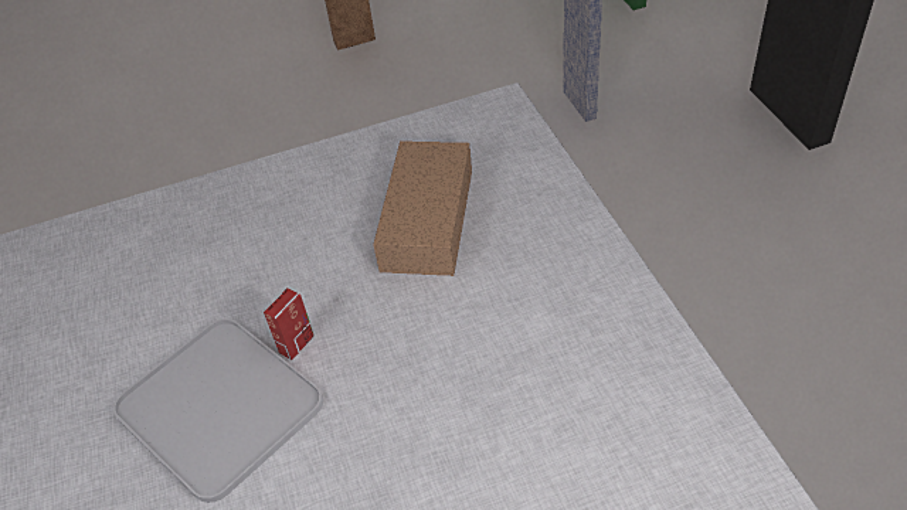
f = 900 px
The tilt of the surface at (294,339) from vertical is 0 deg.
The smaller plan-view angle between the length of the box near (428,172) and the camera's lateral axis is 82 deg.
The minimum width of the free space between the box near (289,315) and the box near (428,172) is 12 centimeters.
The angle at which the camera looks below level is 48 deg.
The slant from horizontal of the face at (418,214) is 0 deg.
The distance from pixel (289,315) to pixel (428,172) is 28 centimeters.
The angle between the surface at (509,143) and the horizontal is 0 deg.
